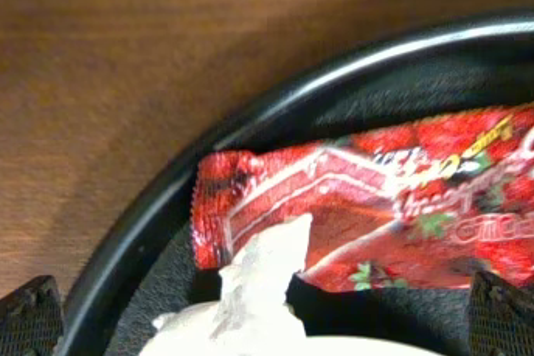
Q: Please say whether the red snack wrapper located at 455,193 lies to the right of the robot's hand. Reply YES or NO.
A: YES
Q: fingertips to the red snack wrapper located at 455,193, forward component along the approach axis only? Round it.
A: Something like 7 centimetres.
